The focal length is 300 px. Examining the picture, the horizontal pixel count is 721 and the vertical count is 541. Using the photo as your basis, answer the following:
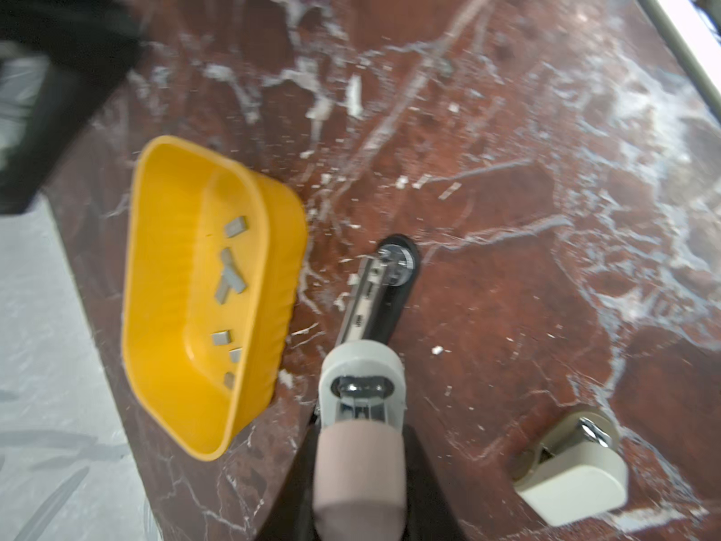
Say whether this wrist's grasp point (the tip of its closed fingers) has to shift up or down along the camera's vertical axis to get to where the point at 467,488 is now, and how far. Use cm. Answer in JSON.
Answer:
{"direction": "down", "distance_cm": 10.0}

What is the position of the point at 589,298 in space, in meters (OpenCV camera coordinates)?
(0.134, 0.015, 0.176)

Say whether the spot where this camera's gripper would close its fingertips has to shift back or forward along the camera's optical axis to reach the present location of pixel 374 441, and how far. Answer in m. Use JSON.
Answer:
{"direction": "back", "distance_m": 0.024}

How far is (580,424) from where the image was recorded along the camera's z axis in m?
0.18

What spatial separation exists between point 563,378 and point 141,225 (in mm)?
360

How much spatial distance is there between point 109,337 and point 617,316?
0.61m

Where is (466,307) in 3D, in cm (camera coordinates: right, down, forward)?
(7.4, 2.4, 21.0)

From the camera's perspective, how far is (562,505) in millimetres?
161

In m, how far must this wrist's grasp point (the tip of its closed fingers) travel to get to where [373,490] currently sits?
0.03

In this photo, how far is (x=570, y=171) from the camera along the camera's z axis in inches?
6.84

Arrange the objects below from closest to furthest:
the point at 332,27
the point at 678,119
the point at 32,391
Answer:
the point at 678,119 → the point at 332,27 → the point at 32,391

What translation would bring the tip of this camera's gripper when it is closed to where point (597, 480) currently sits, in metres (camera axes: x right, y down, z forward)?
(0.113, 0.043, 0.049)

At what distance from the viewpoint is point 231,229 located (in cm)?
30.2

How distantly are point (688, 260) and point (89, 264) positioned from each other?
672mm

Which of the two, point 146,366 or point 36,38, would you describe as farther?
point 146,366

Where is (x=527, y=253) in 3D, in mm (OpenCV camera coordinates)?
(104, -10, 189)

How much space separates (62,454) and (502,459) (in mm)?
600

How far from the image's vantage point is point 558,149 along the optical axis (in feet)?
0.58

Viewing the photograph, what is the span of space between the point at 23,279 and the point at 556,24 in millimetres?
750

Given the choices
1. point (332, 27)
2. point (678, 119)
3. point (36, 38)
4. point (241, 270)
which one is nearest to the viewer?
point (36, 38)

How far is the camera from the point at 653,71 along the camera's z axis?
0.15 meters

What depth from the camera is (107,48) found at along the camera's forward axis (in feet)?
0.25

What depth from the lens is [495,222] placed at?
195mm

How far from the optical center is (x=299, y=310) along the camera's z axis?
283 mm

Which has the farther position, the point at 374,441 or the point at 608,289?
the point at 608,289

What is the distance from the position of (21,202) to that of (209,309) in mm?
252

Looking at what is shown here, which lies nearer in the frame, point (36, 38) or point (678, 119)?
point (36, 38)
